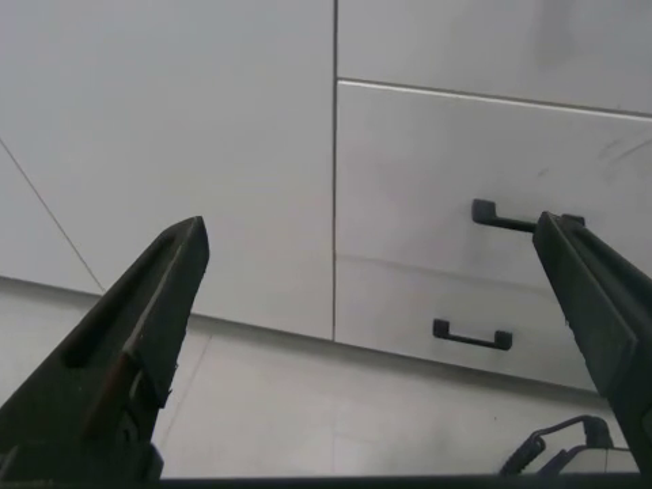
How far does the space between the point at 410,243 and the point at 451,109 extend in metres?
0.17

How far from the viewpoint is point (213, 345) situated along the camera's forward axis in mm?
761

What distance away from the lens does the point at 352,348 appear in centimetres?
75.6

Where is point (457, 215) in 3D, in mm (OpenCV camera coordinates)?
(130, -28, 434)

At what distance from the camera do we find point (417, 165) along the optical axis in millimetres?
399

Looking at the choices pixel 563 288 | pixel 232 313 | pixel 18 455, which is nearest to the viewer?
pixel 18 455

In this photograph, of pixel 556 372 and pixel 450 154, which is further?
pixel 556 372

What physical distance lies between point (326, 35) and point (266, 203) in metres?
0.20

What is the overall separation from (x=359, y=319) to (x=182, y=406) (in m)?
0.32

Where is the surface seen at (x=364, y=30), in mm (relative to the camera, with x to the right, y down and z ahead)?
(28, -155, 321)

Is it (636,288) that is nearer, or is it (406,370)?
(636,288)

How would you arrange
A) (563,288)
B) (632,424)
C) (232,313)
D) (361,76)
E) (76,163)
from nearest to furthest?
(632,424)
(563,288)
(361,76)
(76,163)
(232,313)

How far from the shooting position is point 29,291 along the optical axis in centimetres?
83.4

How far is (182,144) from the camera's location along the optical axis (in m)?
0.44

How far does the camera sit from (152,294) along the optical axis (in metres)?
0.10

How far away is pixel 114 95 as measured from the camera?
1.355ft

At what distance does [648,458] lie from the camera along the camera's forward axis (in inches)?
3.15

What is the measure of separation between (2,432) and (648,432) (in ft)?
0.37

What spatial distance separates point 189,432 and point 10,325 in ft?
1.31

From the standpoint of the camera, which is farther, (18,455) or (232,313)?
(232,313)

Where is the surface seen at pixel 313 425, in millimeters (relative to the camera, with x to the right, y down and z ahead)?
(-20, 282, 677)

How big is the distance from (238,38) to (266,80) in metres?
0.04

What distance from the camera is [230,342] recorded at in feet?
2.51
